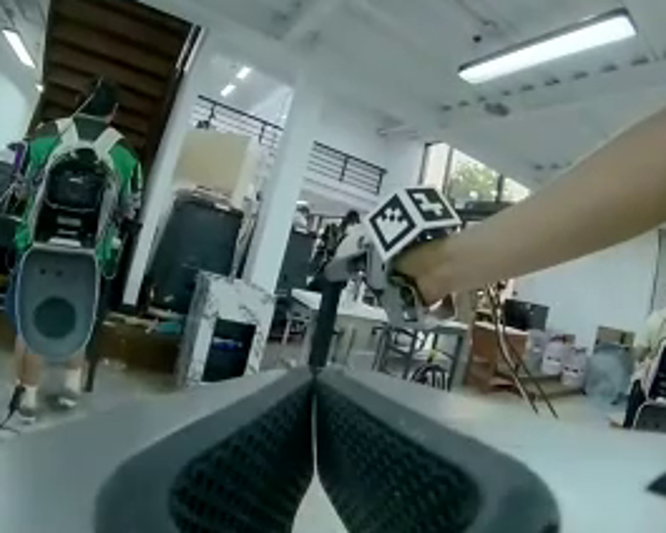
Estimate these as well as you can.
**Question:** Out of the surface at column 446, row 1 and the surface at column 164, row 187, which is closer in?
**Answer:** the surface at column 446, row 1

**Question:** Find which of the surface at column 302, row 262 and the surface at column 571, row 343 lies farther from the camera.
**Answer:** the surface at column 571, row 343

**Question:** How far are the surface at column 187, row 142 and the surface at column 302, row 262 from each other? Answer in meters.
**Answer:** roughly 2.16 m

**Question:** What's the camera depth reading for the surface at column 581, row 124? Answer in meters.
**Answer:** roughly 3.14 m

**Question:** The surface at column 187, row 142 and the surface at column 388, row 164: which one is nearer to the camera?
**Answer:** the surface at column 187, row 142

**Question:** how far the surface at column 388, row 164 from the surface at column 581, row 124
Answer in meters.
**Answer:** roughly 2.85 m

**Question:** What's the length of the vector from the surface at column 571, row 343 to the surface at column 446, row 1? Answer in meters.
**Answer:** roughly 5.06 m

